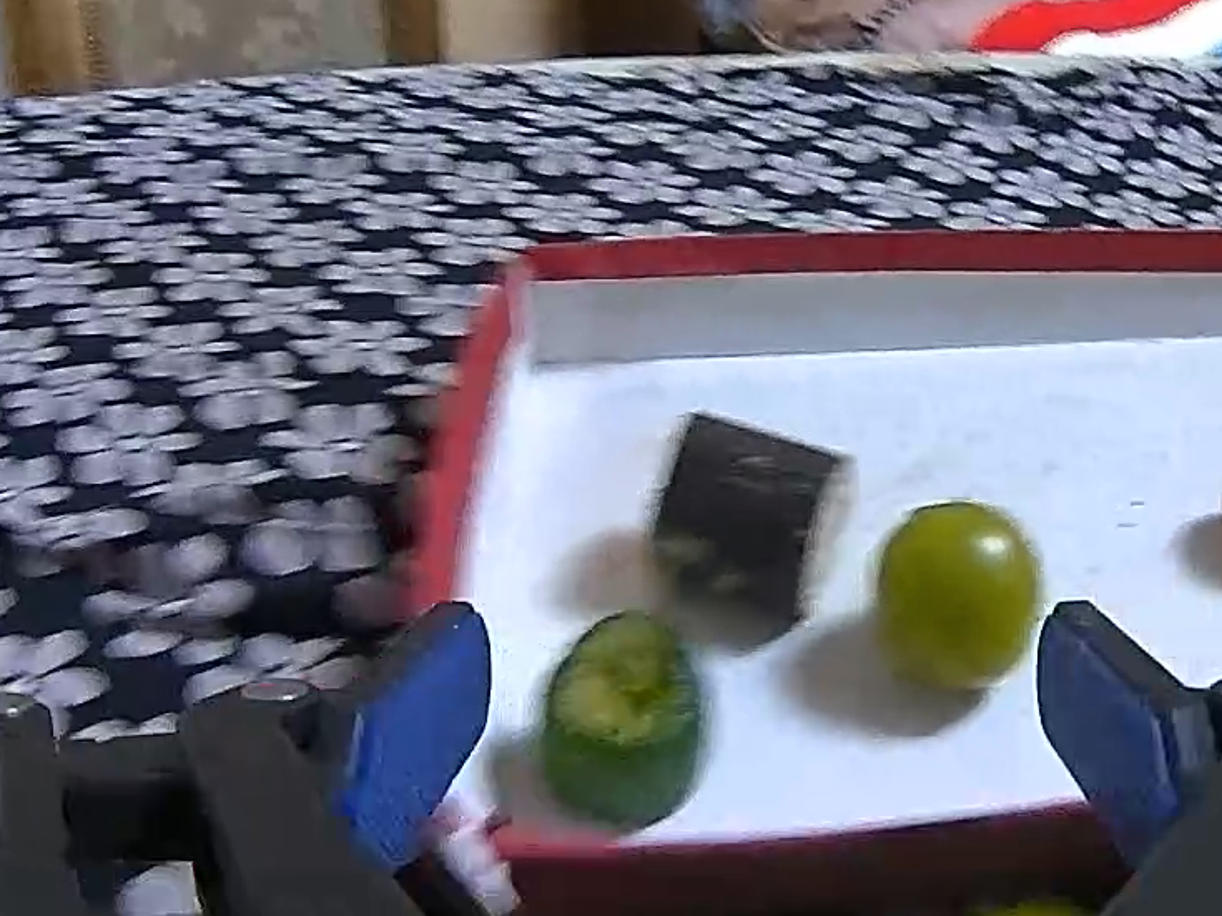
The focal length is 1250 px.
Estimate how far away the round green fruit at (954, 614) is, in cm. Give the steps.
True size ≈ 3.6 cm
Opposite edges: (946, 693), (968, 499)
Apparent size = √((968 - 946)² + (693 - 499)²) = 195 px
Depth = focal length · true size / apparent size = 1250 · 3.6 / 195 = 23.1 cm
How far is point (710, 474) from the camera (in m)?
0.241
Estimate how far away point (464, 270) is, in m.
0.402
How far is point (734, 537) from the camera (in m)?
0.238
